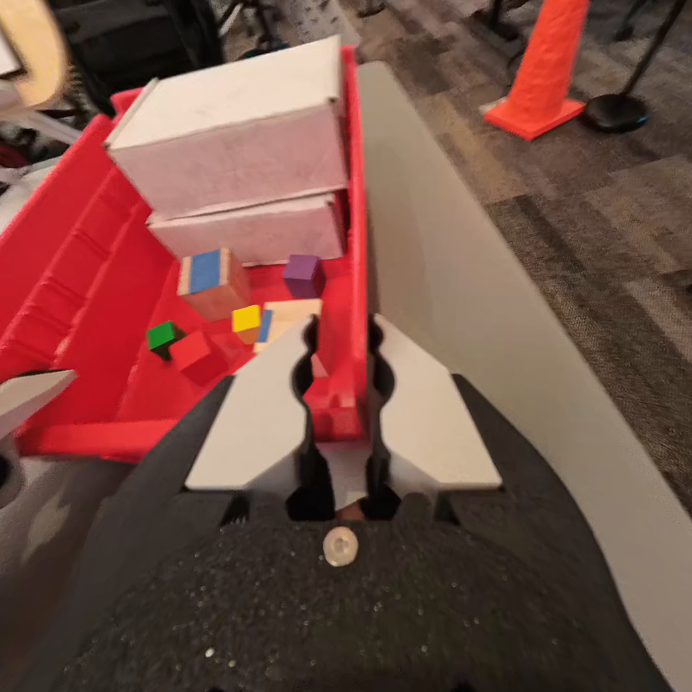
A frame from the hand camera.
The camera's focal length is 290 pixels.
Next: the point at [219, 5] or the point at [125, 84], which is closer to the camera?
The point at [125, 84].
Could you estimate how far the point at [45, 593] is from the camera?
170 mm.
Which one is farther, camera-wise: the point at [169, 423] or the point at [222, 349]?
The point at [222, 349].
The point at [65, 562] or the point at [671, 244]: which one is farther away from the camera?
The point at [671, 244].
